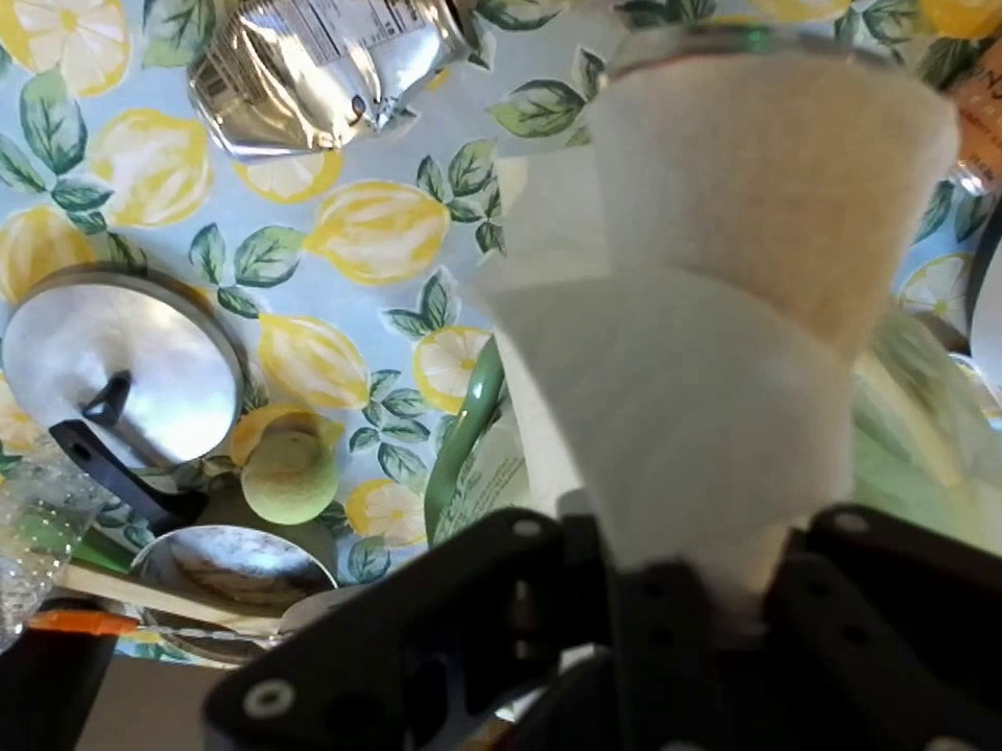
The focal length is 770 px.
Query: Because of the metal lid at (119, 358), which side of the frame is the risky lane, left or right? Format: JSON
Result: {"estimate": "left"}
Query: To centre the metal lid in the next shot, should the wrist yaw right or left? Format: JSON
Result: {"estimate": "left"}
